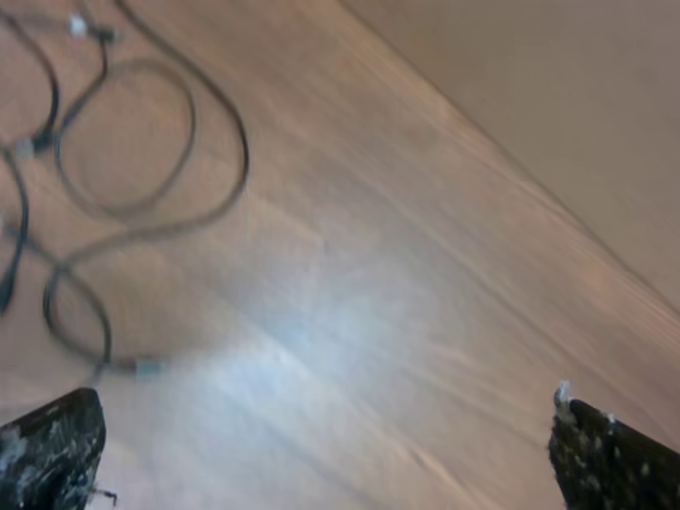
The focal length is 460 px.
Prompt: Which one is more distant from the lens: the surface at (248, 332) or the surface at (410, 183)? Answer in JSON.
Response: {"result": "surface at (410, 183)"}

Prompt: What's the camera's distance to the surface at (282, 462)? I need it in metres. Answer in JSON.
Response: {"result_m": 0.471}

Prompt: Depth reading at the surface at (333, 359)? I need it in metres. Answer in JSON.
Response: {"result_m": 0.503}

Prompt: What depth would a depth sensor at the camera report for the surface at (662, 112)? I need it in metres. Answer in JSON.
Response: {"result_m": 0.453}

Prompt: How far does the surface at (250, 400) lie from the point of view of this shot? I need it in metres. Answer in JSON.
Response: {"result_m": 0.470}

Prompt: Find the real distance, not the image one, between the surface at (248, 332) and the surface at (333, 359). I need it in metres. Answer in JSON.
Response: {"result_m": 0.097}

